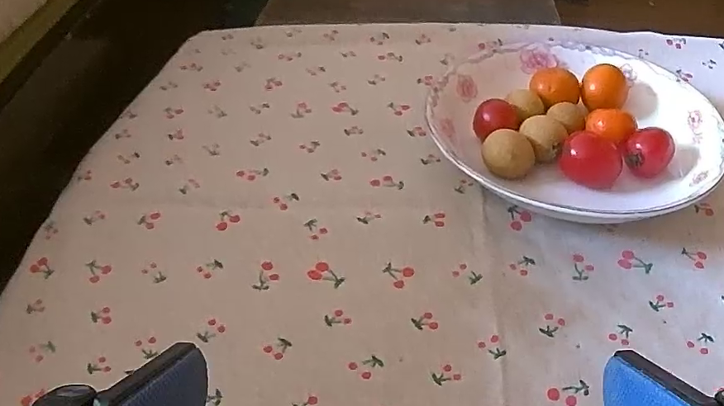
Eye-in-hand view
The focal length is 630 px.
Rotate the picture 90 degrees clockwise: which edge, top or bottom, is the white floral plate near (661, 100) now closer to?
Bottom

Counting pixel columns from the left edge, does the tomato near (588, 159) come after the middle column?
Yes

To grab the tomato near (588, 159), should the gripper move toward the left or right side of the image?
Right

If this photo were cut into a left photo and a right photo, which one, right or left, would the white floral plate near (661, 100) mostly fit into?
Right

